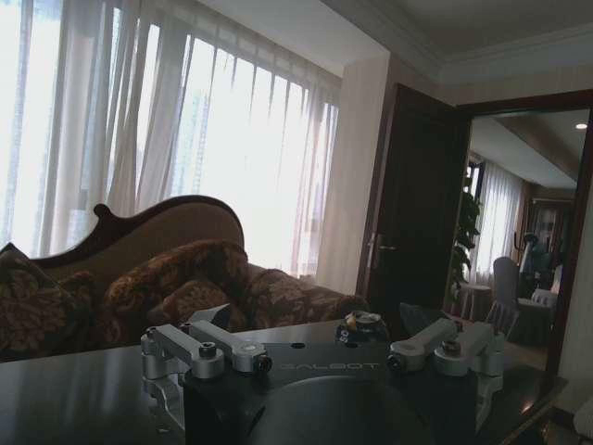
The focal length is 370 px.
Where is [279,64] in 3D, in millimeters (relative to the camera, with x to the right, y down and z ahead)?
(-151, -1318, 2957)

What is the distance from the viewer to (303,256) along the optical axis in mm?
3413

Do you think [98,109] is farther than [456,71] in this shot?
No

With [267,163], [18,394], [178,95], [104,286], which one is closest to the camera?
[18,394]

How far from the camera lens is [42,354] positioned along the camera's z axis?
1.181 meters

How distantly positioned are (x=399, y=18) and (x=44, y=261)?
8.056 feet

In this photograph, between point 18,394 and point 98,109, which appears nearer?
point 18,394

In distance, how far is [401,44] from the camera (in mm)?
2500

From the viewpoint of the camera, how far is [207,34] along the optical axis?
2.527m

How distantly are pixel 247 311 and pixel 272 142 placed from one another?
167.0cm

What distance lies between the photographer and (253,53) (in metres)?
2.788

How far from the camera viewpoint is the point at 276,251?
3.164 m

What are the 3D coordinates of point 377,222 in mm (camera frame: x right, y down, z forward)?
(520, -32, 2391)

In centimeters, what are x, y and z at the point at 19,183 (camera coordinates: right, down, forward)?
(-146.5, -23.0, 190.9)

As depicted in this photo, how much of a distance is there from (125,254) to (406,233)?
5.807 feet

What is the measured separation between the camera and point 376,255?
241.8 centimetres

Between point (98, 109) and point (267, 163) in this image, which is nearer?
point (98, 109)

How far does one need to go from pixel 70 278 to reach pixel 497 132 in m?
3.050

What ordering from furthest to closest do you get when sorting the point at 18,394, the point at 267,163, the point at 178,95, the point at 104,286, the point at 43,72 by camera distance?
the point at 267,163
the point at 178,95
the point at 43,72
the point at 104,286
the point at 18,394

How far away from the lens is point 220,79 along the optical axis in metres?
2.637

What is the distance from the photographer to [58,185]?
202.8cm

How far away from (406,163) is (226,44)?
1547 millimetres

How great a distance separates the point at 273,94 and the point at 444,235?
174.3cm
